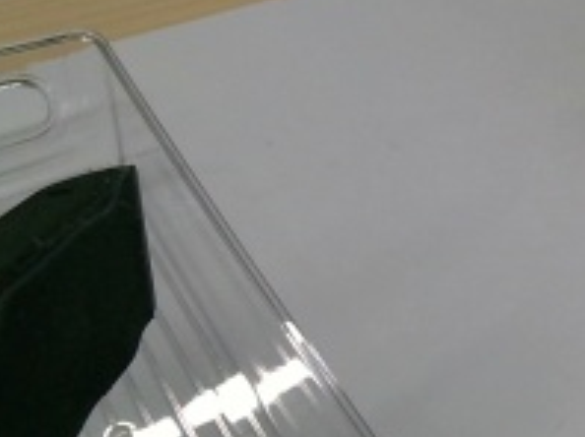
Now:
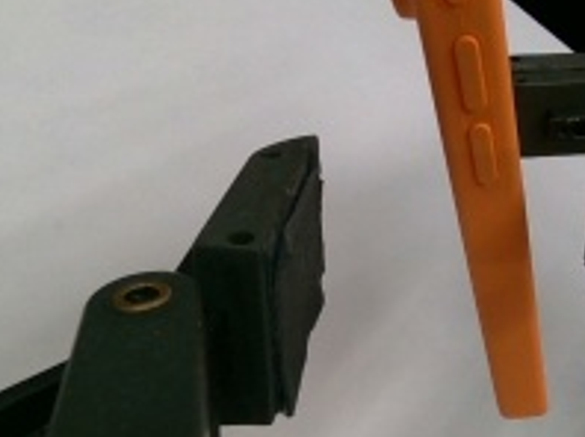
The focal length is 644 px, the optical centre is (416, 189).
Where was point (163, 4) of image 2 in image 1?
[558, 72]
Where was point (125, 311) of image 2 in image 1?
on the gripper
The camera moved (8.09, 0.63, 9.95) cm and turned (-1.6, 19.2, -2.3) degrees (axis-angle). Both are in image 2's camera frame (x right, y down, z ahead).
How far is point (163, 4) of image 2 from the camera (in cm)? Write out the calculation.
Match in image 1: (558, 72)
Lens distortion: small
With the camera's turn undone = (558, 72) rotated by (1.6, -19.2, 2.3) degrees = (345, 57)
Disparity in x = 345 - 163 = 182 px
Pixels from centre = 345 - 416 = -71 px
Depth = (focal length * move right - pixels from centre * move ahead) / disparity = (644 * 8.09 - (-71) * 9.95) / 182 = (5209.96 - (-706.45)) / 182 = 5916.41 / 182 = 32.5 cm
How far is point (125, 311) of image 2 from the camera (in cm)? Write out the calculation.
Match in image 1: it moves with the camera, so can't triangulate
Depth by eye ≈ 6.9 cm
